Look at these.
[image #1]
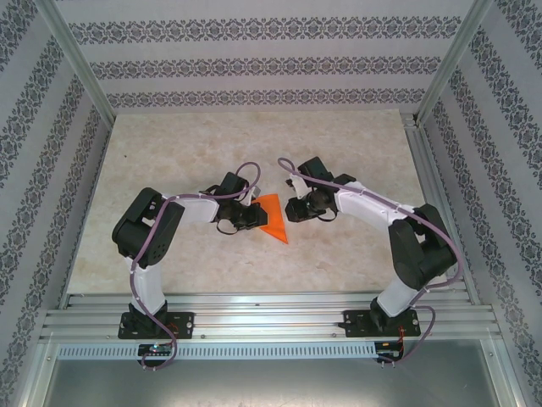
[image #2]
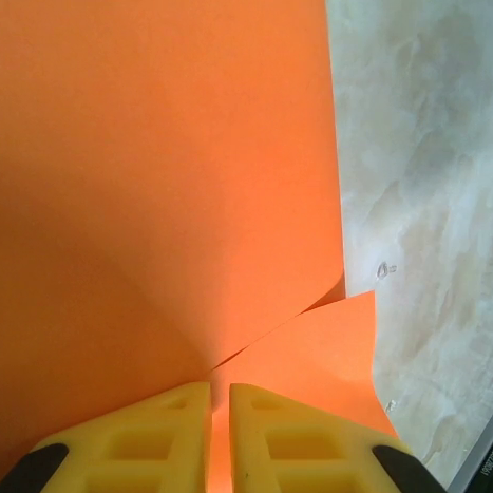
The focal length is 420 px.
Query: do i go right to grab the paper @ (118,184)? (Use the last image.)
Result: No
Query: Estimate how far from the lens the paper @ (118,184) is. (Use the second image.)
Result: Approx. 0.067 m
